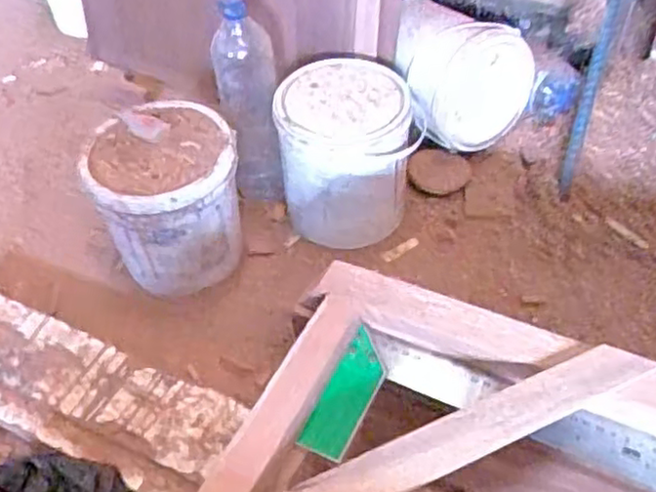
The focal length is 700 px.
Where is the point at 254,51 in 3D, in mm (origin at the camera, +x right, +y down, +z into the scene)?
(-96, -255, 911)

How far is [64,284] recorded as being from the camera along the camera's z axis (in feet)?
3.243

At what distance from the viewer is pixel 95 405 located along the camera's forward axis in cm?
79.3

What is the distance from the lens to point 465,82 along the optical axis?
3.540 feet

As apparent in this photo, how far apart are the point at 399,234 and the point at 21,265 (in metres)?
0.555

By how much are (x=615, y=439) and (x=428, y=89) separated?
2.236ft

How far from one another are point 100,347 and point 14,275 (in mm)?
248

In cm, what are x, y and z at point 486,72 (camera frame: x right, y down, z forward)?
(24.3, -26.6, 106.8)

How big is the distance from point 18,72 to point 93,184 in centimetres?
76.4

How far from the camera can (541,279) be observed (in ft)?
3.120

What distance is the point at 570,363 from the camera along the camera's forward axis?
0.525 m

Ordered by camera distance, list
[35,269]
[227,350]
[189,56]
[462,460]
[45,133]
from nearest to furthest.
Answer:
[462,460]
[227,350]
[35,269]
[45,133]
[189,56]

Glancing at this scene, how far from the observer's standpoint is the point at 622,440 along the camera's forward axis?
20.85 inches

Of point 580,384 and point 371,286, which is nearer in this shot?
point 580,384

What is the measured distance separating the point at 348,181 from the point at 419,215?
150 millimetres

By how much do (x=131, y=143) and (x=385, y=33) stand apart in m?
0.484

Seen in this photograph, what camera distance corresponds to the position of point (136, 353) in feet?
2.983

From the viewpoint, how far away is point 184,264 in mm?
911

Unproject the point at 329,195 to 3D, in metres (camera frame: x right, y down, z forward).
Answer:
(0.002, -0.068, 0.945)

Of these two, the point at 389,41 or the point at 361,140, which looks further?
the point at 389,41

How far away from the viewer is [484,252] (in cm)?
98.9

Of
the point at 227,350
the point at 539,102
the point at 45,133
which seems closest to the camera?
the point at 227,350

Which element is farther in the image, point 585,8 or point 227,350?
point 585,8
